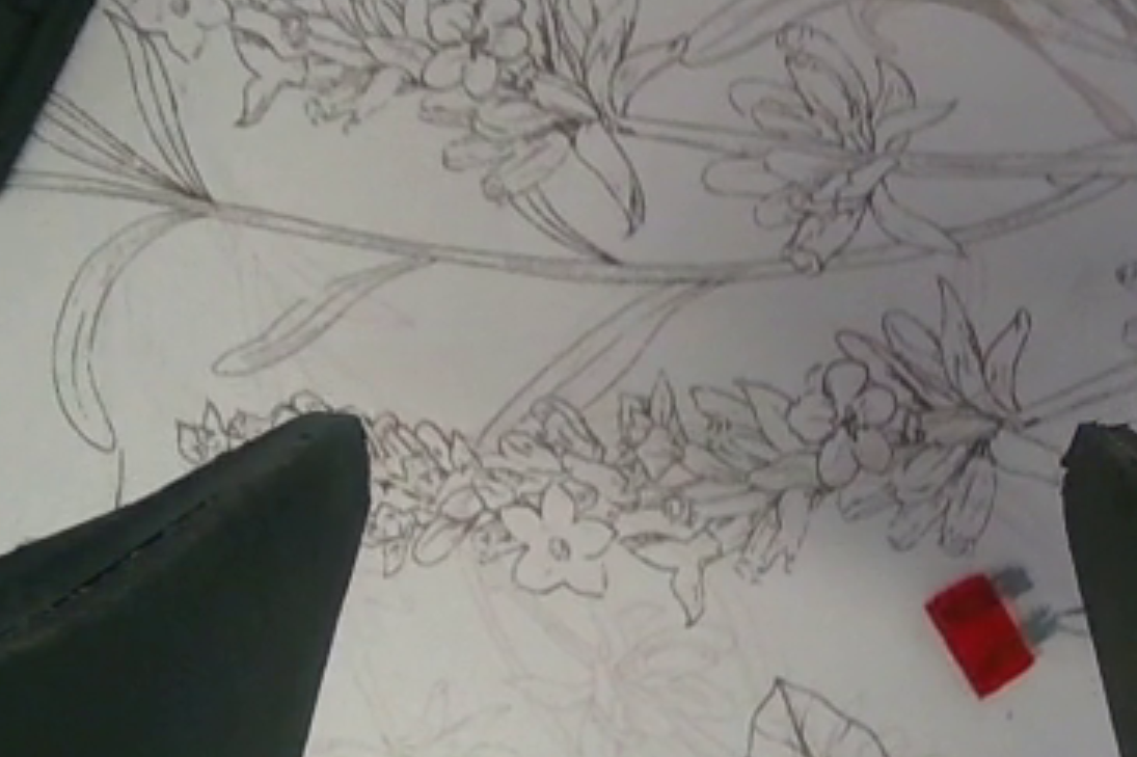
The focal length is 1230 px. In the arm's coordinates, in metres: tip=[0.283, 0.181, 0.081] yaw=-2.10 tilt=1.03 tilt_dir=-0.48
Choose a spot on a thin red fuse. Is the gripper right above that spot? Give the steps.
Thin red fuse: at (989, 643)
Going straight down, the gripper lands at: (740, 460)
Error right in the image ≈ 0.043 m
Error up in the image ≈ -0.032 m
Image right, in the arm's axes = (cos(yaw), sin(yaw)) = (cos(-2.10), sin(-2.10)) = (-0.505, -0.863)
Image up, in the arm's axes = (-sin(yaw), cos(yaw)) = (0.863, -0.505)
Move = error right · image right + error up · image up = 0.043 · (-0.505, -0.863) + (-0.032) · (0.863, -0.505) = (-0.049, -0.021) m
New position = tip + move = (0.283, 0.181) + (-0.049, -0.021) = (0.234, 0.160) m
Length of the move = √((-0.049)² + (-0.021)²) = 0.053 m
Lined up (within 0.02 m)? 0.053 ≥ 0.02, so no
